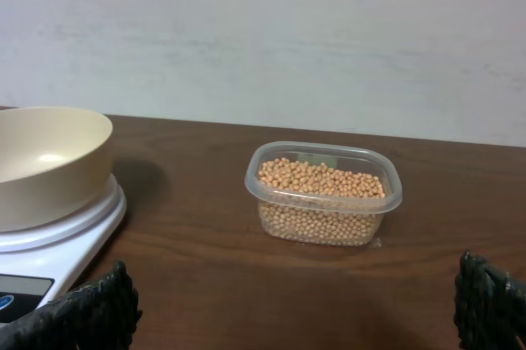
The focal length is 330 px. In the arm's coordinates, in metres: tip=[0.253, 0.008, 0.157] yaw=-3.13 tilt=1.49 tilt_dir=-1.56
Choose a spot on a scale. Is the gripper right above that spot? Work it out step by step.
Scale: at (29, 261)
Where the gripper would land: below the picture
Gap right in the picture ~ -0.220 m
Gap up in the picture ~ 0.143 m
Picture right, in the arm's axes = (cos(yaw), sin(yaw)) = (cos(-3.13), sin(-3.13)) = (-1.000, -0.012)
Picture up, in the arm's axes = (-sin(yaw), cos(yaw)) = (0.012, -1.000)
Move = gap right * picture right + gap up * picture up = -0.220 * (-1.000, -0.012) + 0.143 * (0.012, -1.000) = (0.222, -0.140) m
Goal = tip + move = (0.253, 0.008) + (0.222, -0.140) = (0.475, -0.132) m
Length of the move = sqrt(0.222**2 + (-0.140)**2) = 0.262 m
Lined up (within 0.02 m)? 0.262 >= 0.02, so no
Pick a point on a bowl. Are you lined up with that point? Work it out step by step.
Bowl: at (41, 146)
Where the gripper would land: below the picture
Gap right in the picture ~ -0.282 m
Gap up in the picture ~ 0.273 m
Picture right, in the arm's axes = (cos(yaw), sin(yaw)) = (cos(-3.13), sin(-3.13)) = (-1.000, -0.012)
Picture up, in the arm's axes = (-sin(yaw), cos(yaw)) = (0.012, -1.000)
Move = gap right * picture right + gap up * picture up = -0.282 * (-1.000, -0.012) + 0.273 * (0.012, -1.000) = (0.285, -0.270) m
Goal = tip + move = (0.253, 0.008) + (0.285, -0.270) = (0.538, -0.262) m
Length of the move = sqrt(0.285**2 + (-0.270)**2) = 0.393 m
Lined up (within 0.02 m)? 0.393 >= 0.02, so no
